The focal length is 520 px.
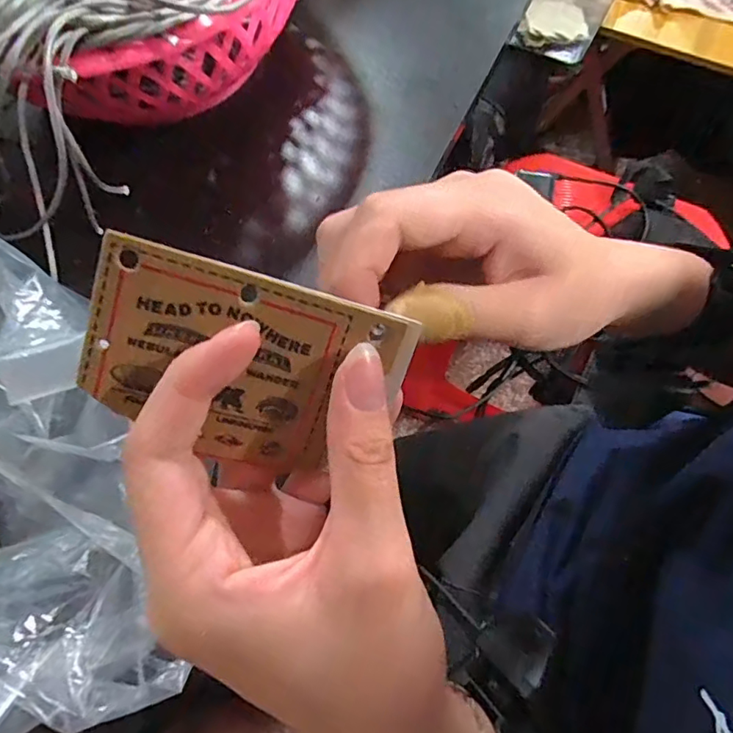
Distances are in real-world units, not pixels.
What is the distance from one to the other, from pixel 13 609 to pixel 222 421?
0.197 meters

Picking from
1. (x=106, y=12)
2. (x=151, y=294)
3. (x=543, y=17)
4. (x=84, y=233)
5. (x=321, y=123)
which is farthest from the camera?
(x=543, y=17)

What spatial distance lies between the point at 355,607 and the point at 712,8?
0.956 meters

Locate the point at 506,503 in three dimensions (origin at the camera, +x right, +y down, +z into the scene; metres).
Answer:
(0.118, 0.116, 0.443)

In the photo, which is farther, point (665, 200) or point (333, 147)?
point (665, 200)

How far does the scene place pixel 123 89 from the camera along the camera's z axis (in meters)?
0.334

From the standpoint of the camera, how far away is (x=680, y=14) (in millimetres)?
728

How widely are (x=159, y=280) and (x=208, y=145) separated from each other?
0.317 meters

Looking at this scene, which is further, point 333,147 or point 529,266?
point 333,147

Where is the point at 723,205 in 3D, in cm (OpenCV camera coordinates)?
(73.4, -33.2, 108.1)

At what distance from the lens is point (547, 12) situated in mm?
647

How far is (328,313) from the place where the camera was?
141 mm

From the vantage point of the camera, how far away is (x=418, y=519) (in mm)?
475

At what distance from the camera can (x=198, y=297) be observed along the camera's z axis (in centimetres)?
13.5

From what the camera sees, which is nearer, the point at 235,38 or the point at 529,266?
the point at 529,266

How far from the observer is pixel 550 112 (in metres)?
1.113

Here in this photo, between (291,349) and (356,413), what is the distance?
0.025 meters

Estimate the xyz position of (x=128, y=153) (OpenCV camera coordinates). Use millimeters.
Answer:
(-171, -153, 376)

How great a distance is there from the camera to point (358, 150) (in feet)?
1.324

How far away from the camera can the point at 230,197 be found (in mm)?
387

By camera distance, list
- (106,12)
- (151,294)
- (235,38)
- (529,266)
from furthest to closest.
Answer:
1. (235,38)
2. (106,12)
3. (529,266)
4. (151,294)

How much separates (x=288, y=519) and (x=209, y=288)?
0.077 metres

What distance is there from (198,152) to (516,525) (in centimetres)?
38.6
